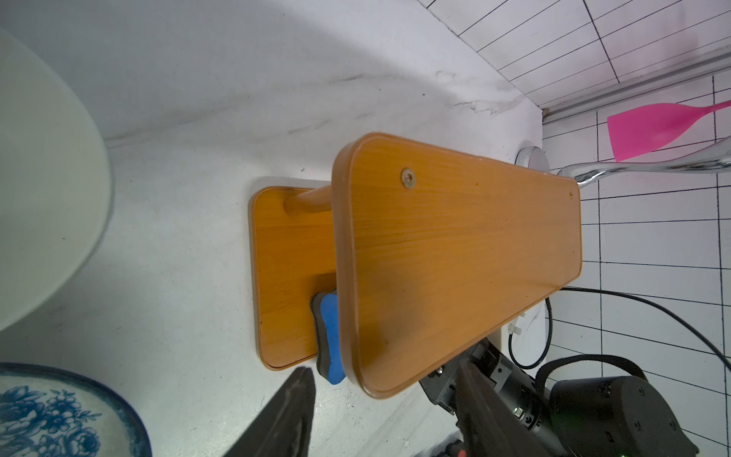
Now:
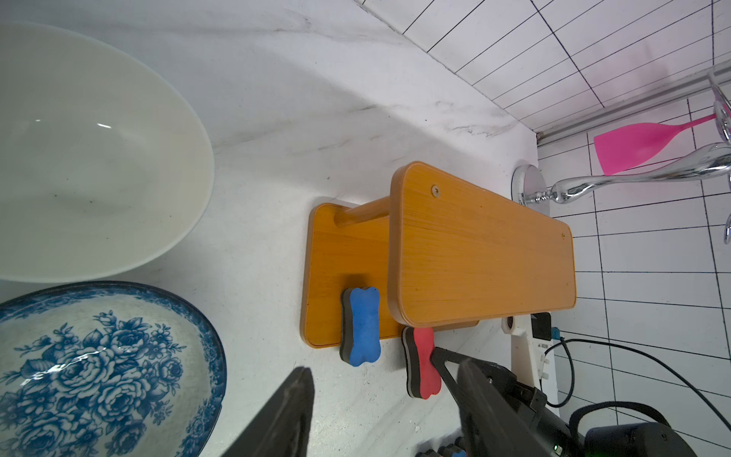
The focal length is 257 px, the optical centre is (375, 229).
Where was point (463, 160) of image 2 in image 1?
[464, 143]
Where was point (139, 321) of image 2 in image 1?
[24, 390]
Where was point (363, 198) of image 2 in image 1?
hidden
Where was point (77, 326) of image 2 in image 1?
out of view
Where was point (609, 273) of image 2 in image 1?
[608, 264]
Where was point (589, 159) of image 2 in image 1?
[596, 141]
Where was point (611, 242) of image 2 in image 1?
[613, 232]
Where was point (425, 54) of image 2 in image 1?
[425, 10]
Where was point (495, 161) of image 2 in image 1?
[498, 142]
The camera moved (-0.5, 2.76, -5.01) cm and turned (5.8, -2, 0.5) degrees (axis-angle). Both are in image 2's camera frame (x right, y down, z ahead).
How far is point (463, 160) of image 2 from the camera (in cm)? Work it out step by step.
Match in image 1: (464, 143)
Lens distortion: small
Without the rotation = (464, 143) rotated by (-5.8, 2, -0.5) degrees = (471, 169)
Shift in y = 169 − 160 = 9 px, too small to triangulate
Depth by eye ≈ 45.8 cm
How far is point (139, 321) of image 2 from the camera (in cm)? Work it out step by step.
Match in image 1: (24, 390)
Lens distortion: small, but non-square pixels can throw off triangulation
Depth by eye ≈ 16.7 cm
